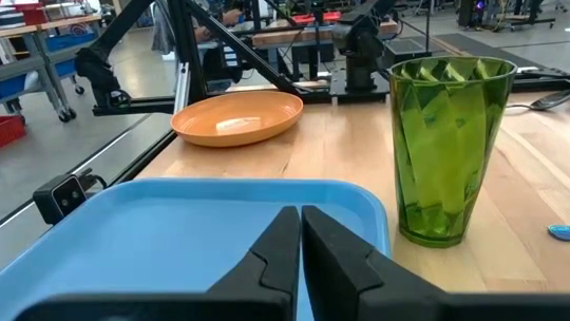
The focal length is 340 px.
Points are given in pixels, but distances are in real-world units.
Next, the distance between point x=467, y=14 and point x=58, y=48. Use a full sentence.
The distance separating point x=467, y=14 and point x=58, y=48 is roughly 505.0 centimeters.
Next, the distance between point x=363, y=227 and point x=135, y=137. Use a full sentence.
The distance separating point x=363, y=227 and point x=135, y=137 is roughly 297.0 centimeters.
Next, the distance between point x=386, y=184 and point x=22, y=286. Use a full sentence.
The distance separating point x=386, y=184 and point x=22, y=286 is roughly 40.4 centimeters.
If I'm looking through this camera, how far away is point x=135, y=137? Use a full sentence.
In this image, the depth of point x=135, y=137 is roughly 296.3 centimeters.
Quick one: depth of point x=363, y=227? Use a full sentence.
The depth of point x=363, y=227 is 35.5 centimeters.
Distance of point x=232, y=238 from the lens? Use a full sentence.
The z-distance from the camera to point x=232, y=238 is 35.7 centimeters.
How much more depth does point x=467, y=14 have than point x=22, y=286? Use a full sentence.
Relative to the camera, point x=467, y=14 is deeper than point x=22, y=286 by 439.2 centimeters.
